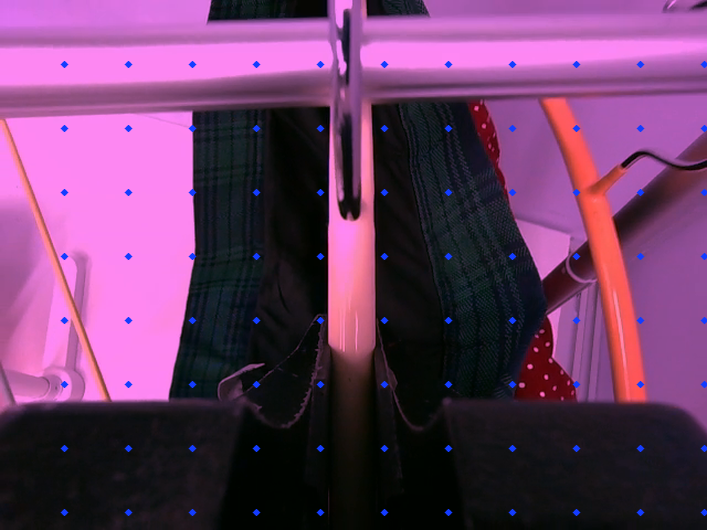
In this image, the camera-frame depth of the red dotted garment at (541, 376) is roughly 264 mm.
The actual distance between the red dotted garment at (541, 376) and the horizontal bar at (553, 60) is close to 214 mm.
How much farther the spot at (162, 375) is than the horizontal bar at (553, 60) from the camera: 460 mm.
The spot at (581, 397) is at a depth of 589 mm.
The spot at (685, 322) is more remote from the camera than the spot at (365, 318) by 358 mm.
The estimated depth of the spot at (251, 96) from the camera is 100 mm.
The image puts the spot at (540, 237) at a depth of 652 mm.
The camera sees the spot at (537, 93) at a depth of 104 mm.
